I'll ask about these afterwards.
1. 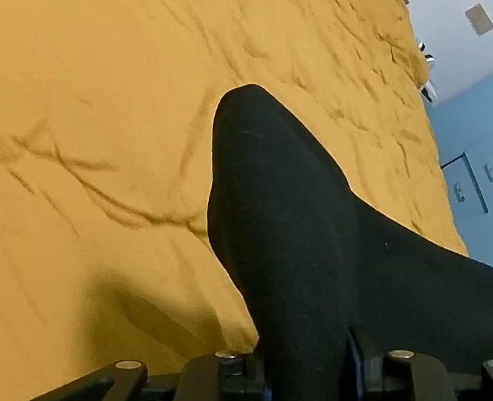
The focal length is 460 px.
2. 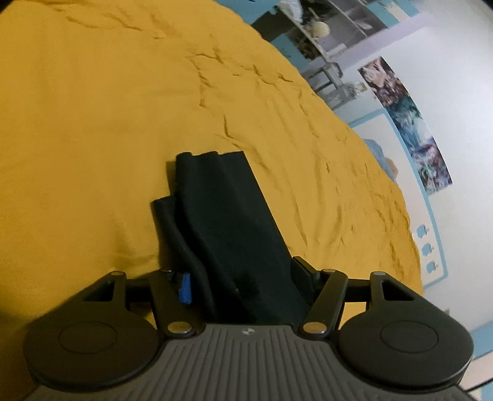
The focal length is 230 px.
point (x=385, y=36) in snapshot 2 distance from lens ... 1.278 m.
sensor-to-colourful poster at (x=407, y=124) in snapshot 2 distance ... 1.511 m.
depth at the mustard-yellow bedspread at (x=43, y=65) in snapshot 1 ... 0.296 m.
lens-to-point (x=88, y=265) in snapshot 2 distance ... 0.096 m.
